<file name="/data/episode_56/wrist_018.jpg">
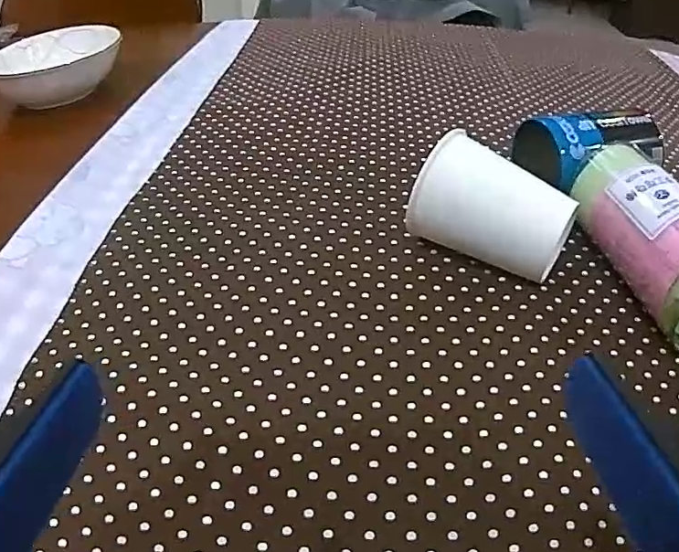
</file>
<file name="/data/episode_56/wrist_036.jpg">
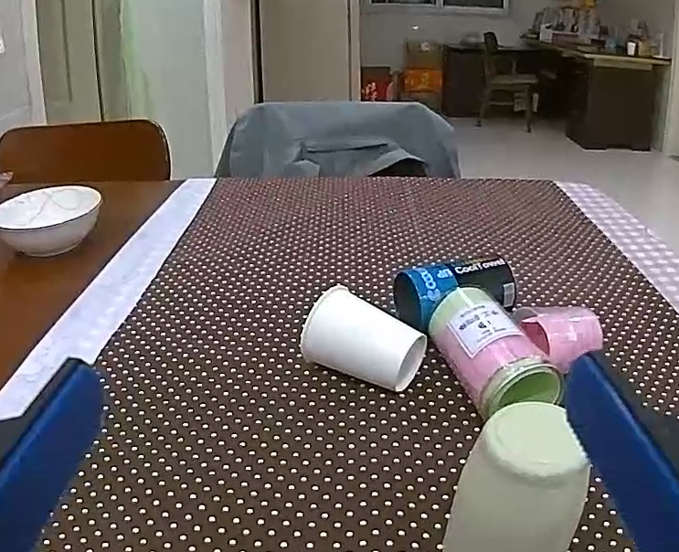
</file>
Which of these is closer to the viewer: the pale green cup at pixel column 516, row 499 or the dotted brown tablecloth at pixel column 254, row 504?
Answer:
The pale green cup
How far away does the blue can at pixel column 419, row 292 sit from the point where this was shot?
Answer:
0.506 m
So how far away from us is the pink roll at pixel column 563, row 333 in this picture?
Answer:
0.444 m
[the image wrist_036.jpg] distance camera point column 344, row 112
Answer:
1.191 m
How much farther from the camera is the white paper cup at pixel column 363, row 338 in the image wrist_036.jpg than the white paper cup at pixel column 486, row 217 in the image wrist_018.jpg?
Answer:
0.149 m
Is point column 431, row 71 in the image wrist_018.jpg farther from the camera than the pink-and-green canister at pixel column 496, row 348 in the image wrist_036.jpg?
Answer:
Yes
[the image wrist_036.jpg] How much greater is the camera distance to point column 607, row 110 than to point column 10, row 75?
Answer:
2.327 m
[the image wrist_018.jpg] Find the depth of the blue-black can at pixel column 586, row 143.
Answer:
0.349 m
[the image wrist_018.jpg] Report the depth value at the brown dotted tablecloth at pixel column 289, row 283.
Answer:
0.324 m
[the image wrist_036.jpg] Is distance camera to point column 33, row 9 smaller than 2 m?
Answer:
Yes
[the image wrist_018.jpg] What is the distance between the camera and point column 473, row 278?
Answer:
0.331 m
